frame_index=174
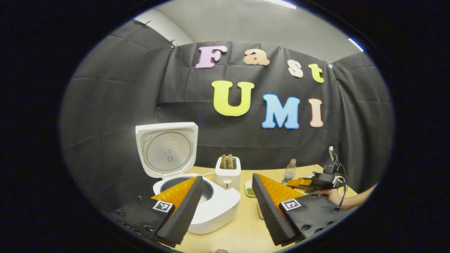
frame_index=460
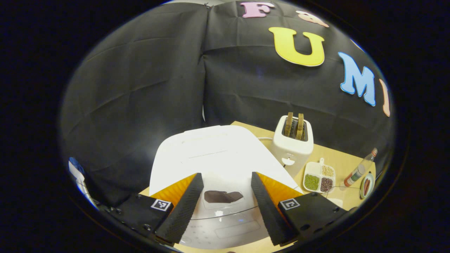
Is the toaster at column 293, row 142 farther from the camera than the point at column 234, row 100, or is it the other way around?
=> The point at column 234, row 100
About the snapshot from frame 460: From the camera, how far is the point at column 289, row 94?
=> Approx. 22 inches
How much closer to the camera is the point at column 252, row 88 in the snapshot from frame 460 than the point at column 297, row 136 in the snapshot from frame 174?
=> 9 inches
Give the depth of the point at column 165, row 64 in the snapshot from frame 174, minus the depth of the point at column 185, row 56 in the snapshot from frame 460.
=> 11 inches
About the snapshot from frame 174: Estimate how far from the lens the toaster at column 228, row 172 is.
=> Approx. 21 inches
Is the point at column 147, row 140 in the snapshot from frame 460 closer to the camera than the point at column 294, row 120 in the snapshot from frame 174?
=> Yes
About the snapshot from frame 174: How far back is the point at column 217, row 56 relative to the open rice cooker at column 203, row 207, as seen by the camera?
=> Approx. 25 inches
